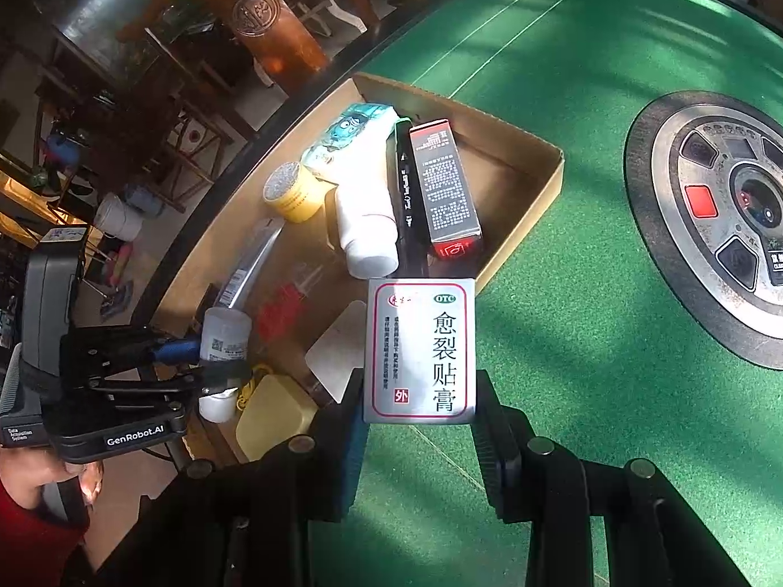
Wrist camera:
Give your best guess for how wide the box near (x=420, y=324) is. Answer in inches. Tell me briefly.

The true width of the box near (x=420, y=324) is 1.3 inches.

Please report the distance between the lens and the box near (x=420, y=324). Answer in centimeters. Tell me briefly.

Measured from the camera, the box near (x=420, y=324) is 10.4 centimeters away.

